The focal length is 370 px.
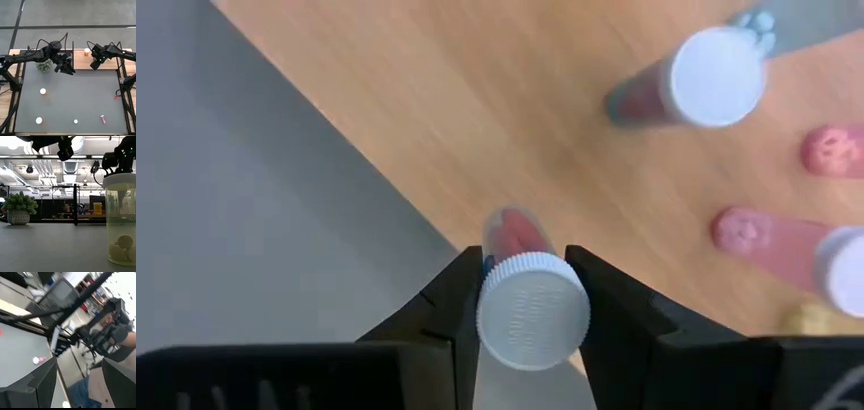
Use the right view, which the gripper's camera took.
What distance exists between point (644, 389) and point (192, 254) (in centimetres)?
24.8

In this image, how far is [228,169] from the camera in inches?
8.07

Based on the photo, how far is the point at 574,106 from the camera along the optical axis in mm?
160

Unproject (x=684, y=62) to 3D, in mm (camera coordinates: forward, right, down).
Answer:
(98, 50, -37)

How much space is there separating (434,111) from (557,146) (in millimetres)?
55

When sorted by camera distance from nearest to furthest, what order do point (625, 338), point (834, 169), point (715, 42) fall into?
point (625, 338)
point (715, 42)
point (834, 169)

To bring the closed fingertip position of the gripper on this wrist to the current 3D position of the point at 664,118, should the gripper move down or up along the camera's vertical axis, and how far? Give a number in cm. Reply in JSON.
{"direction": "up", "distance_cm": 4.5}

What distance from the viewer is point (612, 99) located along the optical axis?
0.511ft

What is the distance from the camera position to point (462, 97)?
0.16 metres

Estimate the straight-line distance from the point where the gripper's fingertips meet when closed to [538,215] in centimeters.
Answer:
5.9

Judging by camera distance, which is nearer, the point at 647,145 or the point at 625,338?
the point at 625,338

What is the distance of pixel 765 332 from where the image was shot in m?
0.17

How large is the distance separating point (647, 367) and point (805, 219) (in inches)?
6.23

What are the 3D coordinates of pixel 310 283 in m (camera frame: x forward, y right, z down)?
(0.214, -0.107, 0.046)

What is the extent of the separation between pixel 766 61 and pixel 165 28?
0.29 m

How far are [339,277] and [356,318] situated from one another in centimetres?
2.6

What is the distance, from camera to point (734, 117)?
0.10 m

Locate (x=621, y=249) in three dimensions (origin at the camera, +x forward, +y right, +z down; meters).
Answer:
(0.168, 0.057, 0.021)

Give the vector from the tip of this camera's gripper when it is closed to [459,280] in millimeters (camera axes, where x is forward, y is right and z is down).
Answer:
(-27, -19, -1)

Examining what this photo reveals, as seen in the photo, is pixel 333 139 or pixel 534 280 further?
pixel 333 139

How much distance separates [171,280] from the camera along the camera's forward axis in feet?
0.70

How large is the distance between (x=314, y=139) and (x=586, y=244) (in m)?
0.15

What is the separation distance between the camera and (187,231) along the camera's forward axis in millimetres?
209

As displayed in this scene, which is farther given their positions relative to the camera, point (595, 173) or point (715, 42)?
point (595, 173)

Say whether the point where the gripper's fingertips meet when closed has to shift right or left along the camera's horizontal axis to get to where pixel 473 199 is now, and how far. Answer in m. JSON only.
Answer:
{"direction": "left", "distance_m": 0.020}

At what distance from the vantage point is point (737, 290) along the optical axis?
0.17 metres

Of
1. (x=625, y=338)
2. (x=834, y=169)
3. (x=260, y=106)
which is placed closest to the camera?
(x=625, y=338)
